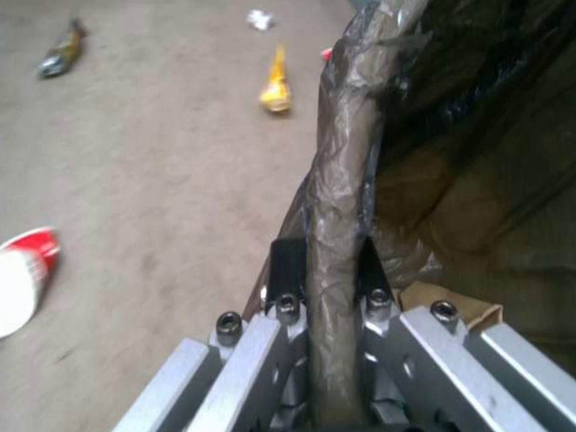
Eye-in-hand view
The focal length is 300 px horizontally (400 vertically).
Point (96, 340) lies at roughly 0.442 m from the camera.
The depth gap between point (21, 191) and the farther point (289, 25) is 0.449 m.
From the camera's viewpoint, the farther of point (95, 326) and point (68, 94) is point (68, 94).
